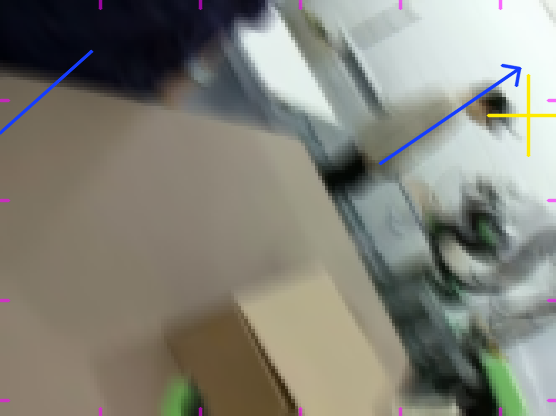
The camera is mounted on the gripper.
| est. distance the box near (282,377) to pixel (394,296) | 94 in |
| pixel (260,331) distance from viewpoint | 17 in |
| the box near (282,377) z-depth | 17 in |
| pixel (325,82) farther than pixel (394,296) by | 42 in |
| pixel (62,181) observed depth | 17 in |
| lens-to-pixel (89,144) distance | 19 in |
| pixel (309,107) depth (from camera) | 53 in |
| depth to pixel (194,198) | 24 in |
